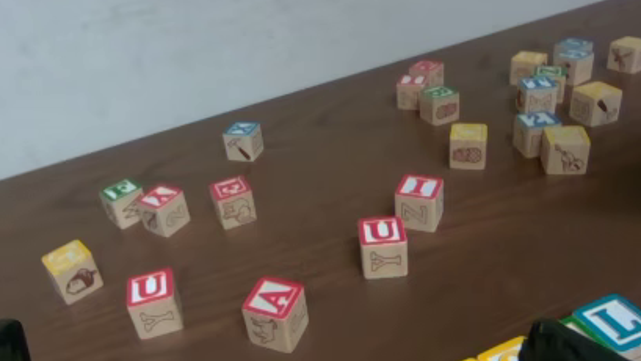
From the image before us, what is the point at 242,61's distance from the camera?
0.596 meters

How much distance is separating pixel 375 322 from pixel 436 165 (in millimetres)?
194

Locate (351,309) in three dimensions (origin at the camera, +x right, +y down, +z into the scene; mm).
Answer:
(19, 83, 332)

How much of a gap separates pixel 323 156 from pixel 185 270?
7.48 inches

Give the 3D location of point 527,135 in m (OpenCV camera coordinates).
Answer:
(0.178, -0.039, 0.460)

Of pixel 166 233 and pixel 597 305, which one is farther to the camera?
pixel 166 233

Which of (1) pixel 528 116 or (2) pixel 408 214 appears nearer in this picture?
(2) pixel 408 214

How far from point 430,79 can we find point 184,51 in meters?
0.274

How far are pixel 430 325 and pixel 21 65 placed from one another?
45.6 cm

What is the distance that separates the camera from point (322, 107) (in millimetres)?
605

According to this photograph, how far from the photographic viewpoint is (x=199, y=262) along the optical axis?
0.385 metres

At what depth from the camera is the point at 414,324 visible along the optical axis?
1.046ft

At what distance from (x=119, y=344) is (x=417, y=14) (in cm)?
54.5

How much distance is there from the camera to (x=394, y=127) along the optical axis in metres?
0.543

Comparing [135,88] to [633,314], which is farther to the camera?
[135,88]

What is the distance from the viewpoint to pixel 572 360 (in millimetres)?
87

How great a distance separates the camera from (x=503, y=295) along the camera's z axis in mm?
332

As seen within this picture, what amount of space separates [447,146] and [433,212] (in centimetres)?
13.4

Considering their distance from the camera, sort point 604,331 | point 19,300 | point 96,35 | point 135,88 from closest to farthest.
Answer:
point 604,331, point 19,300, point 96,35, point 135,88

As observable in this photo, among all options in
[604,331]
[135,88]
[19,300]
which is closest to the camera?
[604,331]

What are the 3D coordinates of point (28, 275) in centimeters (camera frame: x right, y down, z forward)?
(-23.6, 7.7, 39.1)

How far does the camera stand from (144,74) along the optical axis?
1.805 ft

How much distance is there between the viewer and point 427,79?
56.4 cm
